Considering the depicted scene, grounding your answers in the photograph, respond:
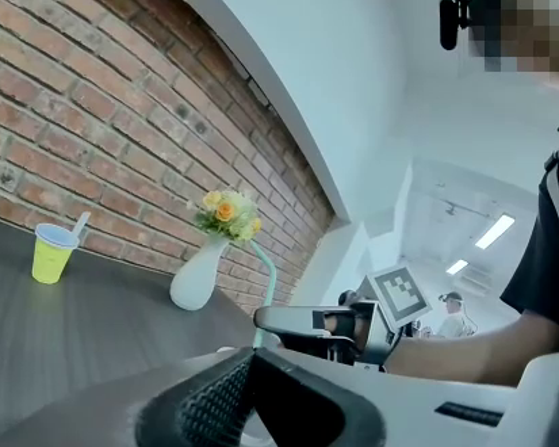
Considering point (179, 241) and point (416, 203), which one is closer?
point (179, 241)

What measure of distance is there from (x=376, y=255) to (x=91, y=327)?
2.65 metres

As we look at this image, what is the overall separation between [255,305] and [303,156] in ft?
2.64

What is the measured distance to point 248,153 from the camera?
0.72 meters

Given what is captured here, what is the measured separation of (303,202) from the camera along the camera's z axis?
1.09 meters

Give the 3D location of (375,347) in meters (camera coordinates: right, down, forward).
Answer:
(0.094, 0.114, 0.165)

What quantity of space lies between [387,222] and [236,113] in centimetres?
128.1

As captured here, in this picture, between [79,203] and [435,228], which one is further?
[435,228]

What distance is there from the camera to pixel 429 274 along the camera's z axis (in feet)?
14.03

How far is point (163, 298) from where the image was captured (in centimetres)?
41.7

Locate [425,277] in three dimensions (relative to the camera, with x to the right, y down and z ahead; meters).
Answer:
(3.522, 1.174, 4.297)

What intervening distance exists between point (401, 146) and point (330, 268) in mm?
1060

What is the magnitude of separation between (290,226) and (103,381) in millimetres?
971

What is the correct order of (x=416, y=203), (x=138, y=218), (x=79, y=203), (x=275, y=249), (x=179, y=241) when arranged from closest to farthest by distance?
(x=79, y=203)
(x=138, y=218)
(x=179, y=241)
(x=275, y=249)
(x=416, y=203)

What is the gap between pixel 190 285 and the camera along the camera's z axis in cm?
43.4

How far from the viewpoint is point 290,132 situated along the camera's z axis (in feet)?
2.77

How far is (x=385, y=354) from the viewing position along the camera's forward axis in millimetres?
164

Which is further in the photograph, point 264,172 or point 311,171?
point 311,171

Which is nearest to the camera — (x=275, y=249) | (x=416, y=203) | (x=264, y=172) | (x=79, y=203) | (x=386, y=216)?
(x=79, y=203)

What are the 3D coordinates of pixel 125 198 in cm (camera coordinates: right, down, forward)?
(-38.9, -7.5, 43.6)

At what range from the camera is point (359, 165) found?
3.870 ft

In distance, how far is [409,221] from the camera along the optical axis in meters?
3.72

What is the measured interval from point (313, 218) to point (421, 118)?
4.396 ft
